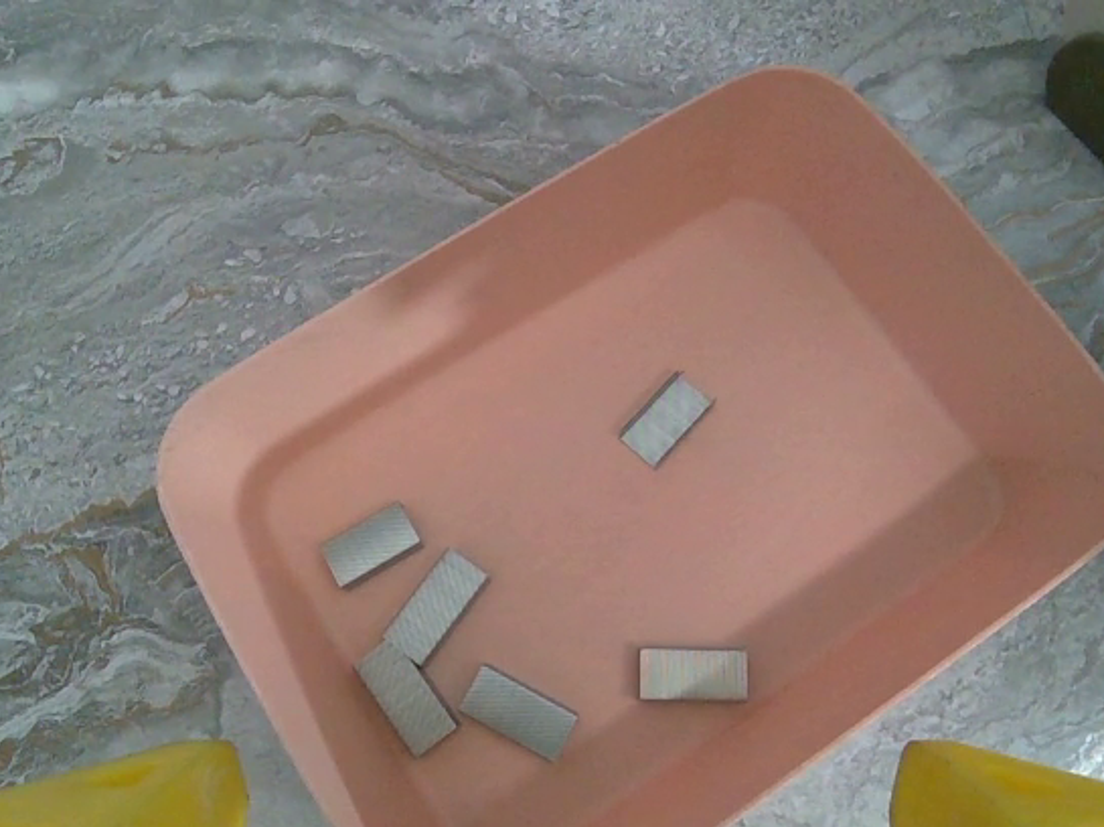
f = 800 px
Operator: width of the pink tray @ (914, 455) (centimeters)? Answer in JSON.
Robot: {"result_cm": 18.2}
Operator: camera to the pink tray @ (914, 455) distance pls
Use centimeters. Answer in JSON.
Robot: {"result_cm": 20.7}
